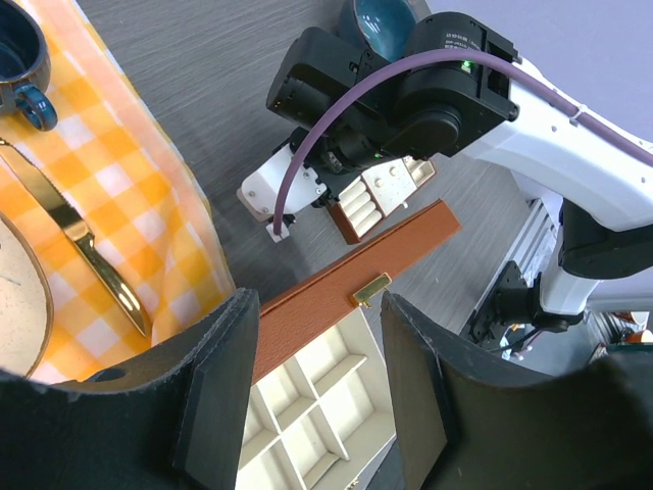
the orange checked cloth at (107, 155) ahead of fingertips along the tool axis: 22.4 cm
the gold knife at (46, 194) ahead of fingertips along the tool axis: 17.3 cm
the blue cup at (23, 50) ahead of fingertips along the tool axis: 25.4 cm
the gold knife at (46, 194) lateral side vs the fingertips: left
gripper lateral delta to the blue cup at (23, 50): left by 24.4 cm
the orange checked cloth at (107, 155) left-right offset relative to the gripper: left by 20.0 cm
